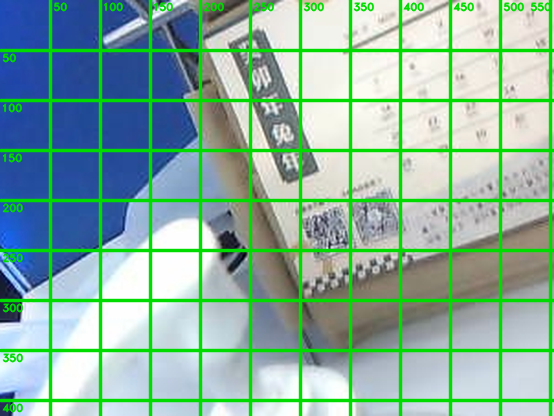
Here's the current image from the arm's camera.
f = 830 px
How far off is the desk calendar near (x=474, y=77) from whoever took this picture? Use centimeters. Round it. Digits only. 31
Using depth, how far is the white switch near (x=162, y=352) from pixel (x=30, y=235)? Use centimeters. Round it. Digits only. 45
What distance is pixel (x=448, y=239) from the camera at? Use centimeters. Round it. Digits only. 32
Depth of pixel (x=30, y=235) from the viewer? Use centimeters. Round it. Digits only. 55
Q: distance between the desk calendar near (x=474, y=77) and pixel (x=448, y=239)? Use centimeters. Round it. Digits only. 6
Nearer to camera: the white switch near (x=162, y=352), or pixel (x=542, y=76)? white switch near (x=162, y=352)
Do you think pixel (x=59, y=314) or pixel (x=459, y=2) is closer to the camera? pixel (x=459, y=2)
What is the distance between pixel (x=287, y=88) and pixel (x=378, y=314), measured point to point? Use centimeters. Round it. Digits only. 10
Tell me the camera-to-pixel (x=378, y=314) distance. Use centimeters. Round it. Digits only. 34
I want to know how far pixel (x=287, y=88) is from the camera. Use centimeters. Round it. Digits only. 33
